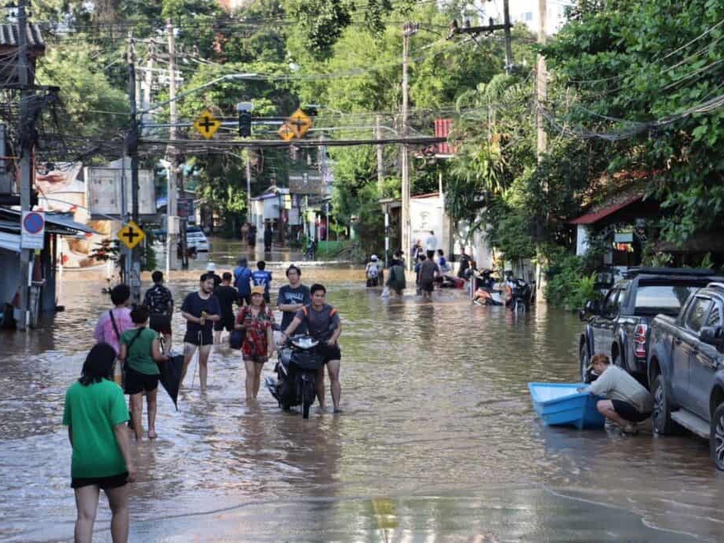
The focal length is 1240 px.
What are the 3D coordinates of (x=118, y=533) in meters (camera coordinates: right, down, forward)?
(-1.62, 1.74, 8.22)

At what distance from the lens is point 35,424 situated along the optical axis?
596 inches

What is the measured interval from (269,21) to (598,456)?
194ft

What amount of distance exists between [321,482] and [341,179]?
6114cm

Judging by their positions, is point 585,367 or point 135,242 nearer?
point 585,367

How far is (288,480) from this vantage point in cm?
1172

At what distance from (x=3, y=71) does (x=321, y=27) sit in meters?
8.20

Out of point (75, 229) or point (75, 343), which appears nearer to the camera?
point (75, 343)

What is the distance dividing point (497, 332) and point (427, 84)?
38.8 meters

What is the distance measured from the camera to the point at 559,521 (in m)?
9.69

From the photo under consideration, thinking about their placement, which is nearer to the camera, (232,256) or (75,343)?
(75,343)

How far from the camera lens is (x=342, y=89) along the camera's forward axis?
69.2 meters

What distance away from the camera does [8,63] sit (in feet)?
88.4

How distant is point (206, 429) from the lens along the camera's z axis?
48.6 ft

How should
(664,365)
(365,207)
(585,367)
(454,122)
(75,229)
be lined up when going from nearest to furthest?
(664,365) → (585,367) → (75,229) → (454,122) → (365,207)

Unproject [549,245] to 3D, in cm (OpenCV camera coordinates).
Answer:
(566, -79, 3748)

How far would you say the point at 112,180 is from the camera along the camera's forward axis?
54.2 metres

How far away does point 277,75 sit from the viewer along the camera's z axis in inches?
3018

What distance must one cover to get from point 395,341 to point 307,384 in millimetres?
11214

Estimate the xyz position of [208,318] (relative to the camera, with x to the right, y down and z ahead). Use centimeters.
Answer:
(-217, 66, 1752)

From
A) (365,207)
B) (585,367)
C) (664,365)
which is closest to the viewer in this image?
(664,365)

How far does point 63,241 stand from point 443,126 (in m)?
18.7

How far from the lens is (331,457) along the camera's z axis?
12967mm
